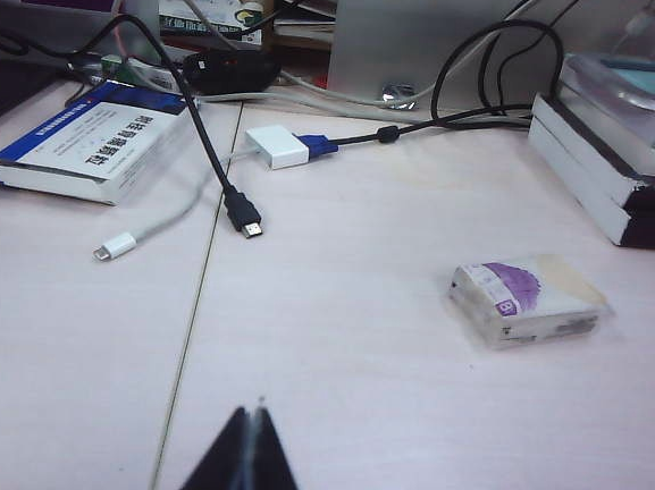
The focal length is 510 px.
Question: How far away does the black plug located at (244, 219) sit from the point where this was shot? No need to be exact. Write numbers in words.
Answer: Thirty-eight centimetres.

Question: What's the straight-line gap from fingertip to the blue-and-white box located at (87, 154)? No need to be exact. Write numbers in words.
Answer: Thirty-six centimetres.

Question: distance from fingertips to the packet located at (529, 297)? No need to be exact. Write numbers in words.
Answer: Twenty-five centimetres.

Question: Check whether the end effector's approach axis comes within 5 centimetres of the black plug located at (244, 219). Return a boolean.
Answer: False

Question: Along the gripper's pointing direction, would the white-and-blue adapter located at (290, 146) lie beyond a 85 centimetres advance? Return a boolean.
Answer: False

